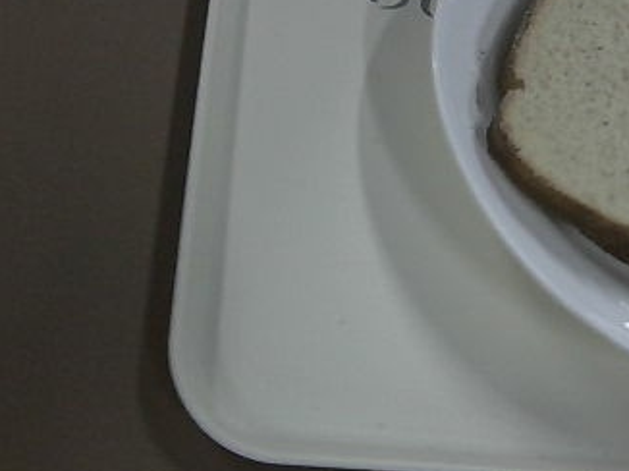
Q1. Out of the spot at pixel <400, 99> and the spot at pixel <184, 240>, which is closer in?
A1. spot at pixel <184, 240>

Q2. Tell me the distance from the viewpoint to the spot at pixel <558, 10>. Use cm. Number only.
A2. 34.4

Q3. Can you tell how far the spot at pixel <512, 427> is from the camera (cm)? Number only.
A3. 30.6

